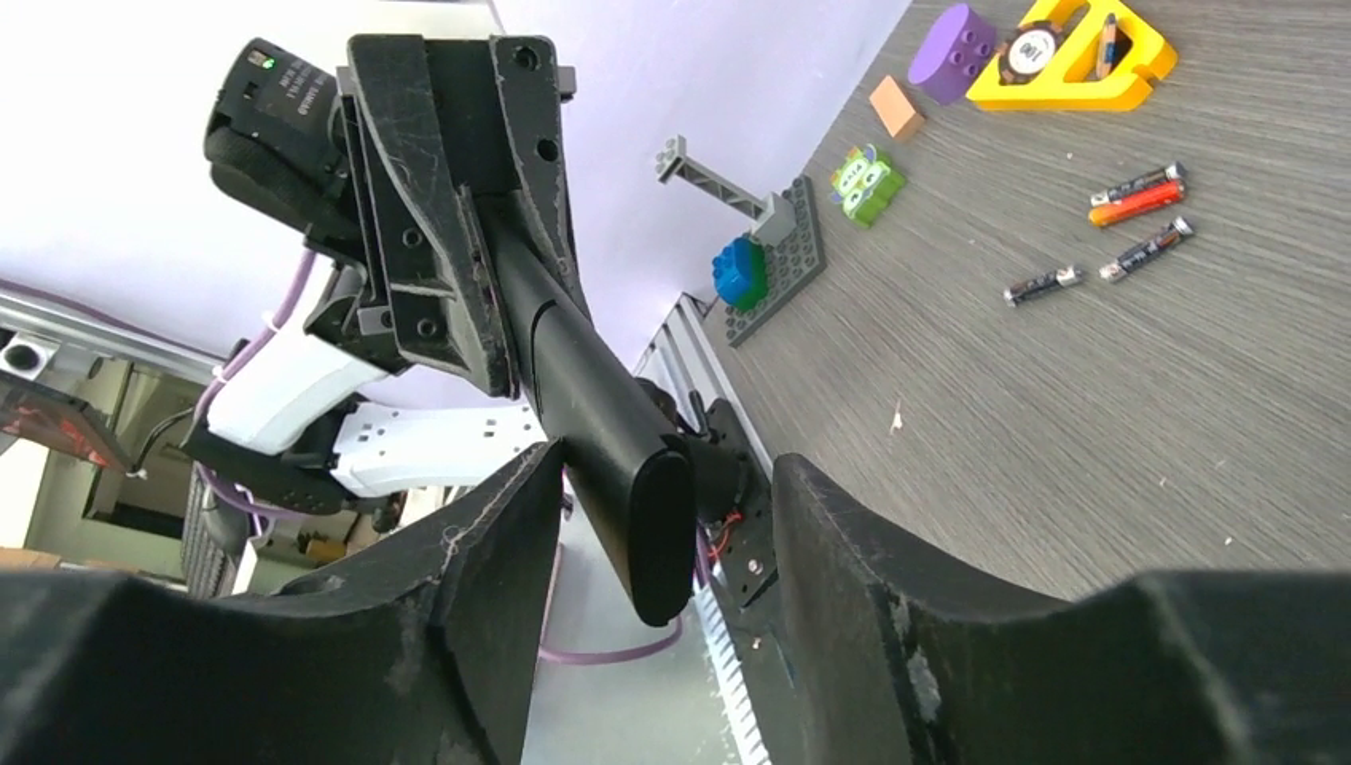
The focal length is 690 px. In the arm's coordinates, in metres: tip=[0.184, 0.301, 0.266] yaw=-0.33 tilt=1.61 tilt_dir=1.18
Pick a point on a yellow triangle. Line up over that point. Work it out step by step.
Yellow triangle: at (1061, 88)
Spot straight below the gripper: (665, 462)
Error right in the image ~ 0.088 m
Error up in the image ~ 0.322 m
Image right, in the arm's axes = (cos(yaw), sin(yaw)) = (cos(-0.33), sin(-0.33)) = (0.946, -0.324)
Image up, in the arm's axes = (-sin(yaw), cos(yaw)) = (0.324, 0.946)
Move = error right * image right + error up * image up = 0.088 * (0.946, -0.324) + 0.322 * (0.324, 0.946) = (0.188, 0.276) m
New position = tip + move = (0.184, 0.301) + (0.188, 0.276) = (0.372, 0.577) m
Distance to move = sqrt(0.188**2 + 0.276**2) = 0.334 m
Lined up to begin with (within 0.02 m)? 0.334 >= 0.02, so no
